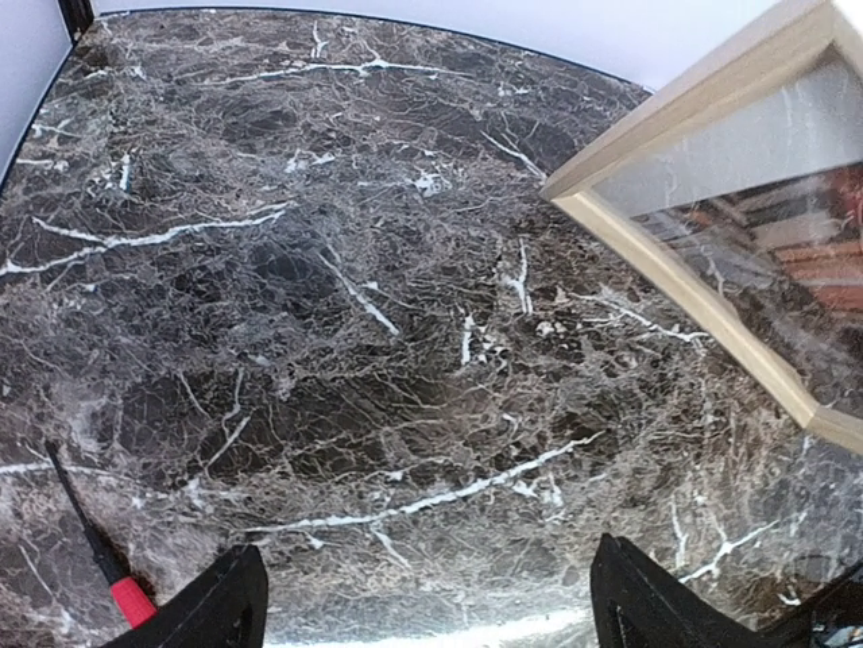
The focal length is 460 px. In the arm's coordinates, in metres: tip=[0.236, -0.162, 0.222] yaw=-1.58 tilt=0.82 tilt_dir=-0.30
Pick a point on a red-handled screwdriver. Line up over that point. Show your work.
Red-handled screwdriver: at (130, 597)
Where the gripper would land: (335, 517)
Gap right in the image: about -0.135 m
Gap up in the image: about -0.064 m
Image right, in the arm's axes = (cos(yaw), sin(yaw)) = (cos(-1.58), sin(-1.58)) = (-0.009, -1.000)
Image up, in the arm's axes = (-sin(yaw), cos(yaw)) = (1.000, -0.009)
Move = gap right * image right + gap up * image up = -0.135 * (-0.009, -1.000) + (-0.064) * (1.000, -0.009) = (-0.063, 0.136) m
New position = tip + move = (0.236, -0.162) + (-0.063, 0.136) = (0.173, -0.026) m
Length of the move = sqrt((-0.063)^2 + 0.136^2) = 0.150 m
Lined up before the move (within 0.02 m)? 0.150 >= 0.02, so no
